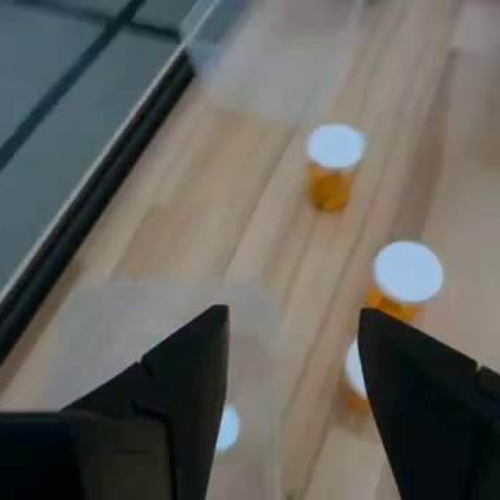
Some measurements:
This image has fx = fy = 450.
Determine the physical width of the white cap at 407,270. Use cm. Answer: Roughly 4 centimetres
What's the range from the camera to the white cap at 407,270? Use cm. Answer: Roughly 30 centimetres
